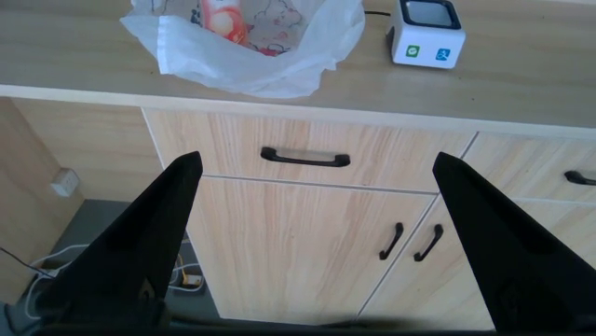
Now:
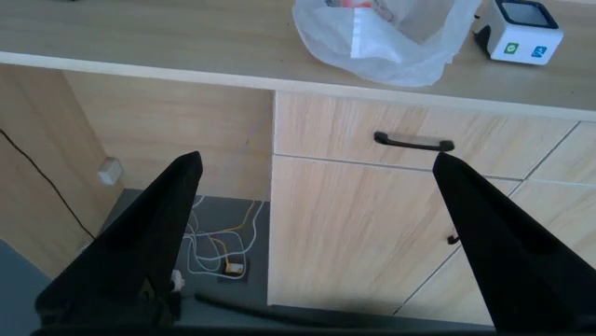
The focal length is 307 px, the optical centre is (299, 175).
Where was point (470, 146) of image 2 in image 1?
[370, 159]
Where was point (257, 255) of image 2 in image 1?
hidden
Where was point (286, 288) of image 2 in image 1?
[232, 303]
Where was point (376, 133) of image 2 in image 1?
[263, 149]
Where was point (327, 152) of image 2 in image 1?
[219, 169]
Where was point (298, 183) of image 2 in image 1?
[202, 200]
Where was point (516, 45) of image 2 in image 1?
[417, 47]
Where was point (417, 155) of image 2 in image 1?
[315, 170]
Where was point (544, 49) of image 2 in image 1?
[447, 51]
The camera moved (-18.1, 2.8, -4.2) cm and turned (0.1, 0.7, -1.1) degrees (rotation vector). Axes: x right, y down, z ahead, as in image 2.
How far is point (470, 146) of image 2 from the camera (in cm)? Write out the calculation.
Same point in image 1: (370, 159)
Lens distortion: small
With the camera's turn undone = (370, 159) rotated by (-0.1, -0.7, 1.1) degrees = (366, 161)
Disparity in x = 366 - 470 = -104 px
Pixels from centre = 366 - 299 = 67 px
Depth = (focal length * move right - pixels from centre * move ahead) / disparity = (307 * (-18.1) - 67 * (-4.2)) / (-104) = (-5556.7 - (-281.4)) / (-104) = -5275.3 / (-104) = 50.7 cm
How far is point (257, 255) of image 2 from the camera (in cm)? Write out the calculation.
Same point in image 1: hidden, so can't triangulate
Depth: about 123.8 cm
